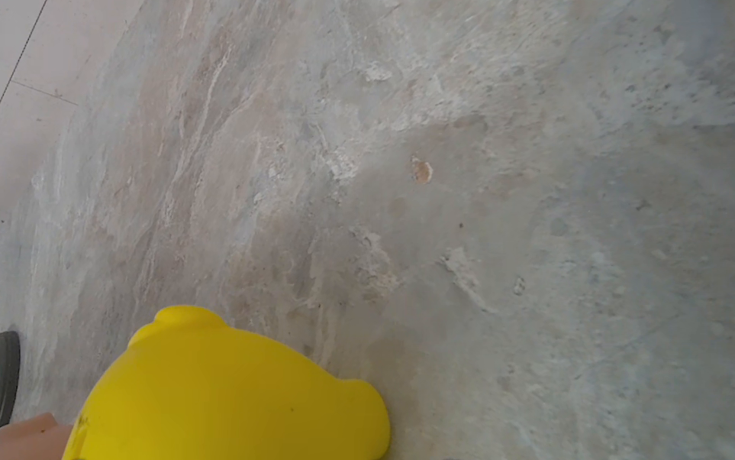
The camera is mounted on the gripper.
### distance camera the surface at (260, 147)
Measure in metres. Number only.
0.28

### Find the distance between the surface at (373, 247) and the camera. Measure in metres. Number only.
0.22

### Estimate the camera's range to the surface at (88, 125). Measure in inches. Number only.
20

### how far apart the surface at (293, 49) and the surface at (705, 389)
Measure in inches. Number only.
9

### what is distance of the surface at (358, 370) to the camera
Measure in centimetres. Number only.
21

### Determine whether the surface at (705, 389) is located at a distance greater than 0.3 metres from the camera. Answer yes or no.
no

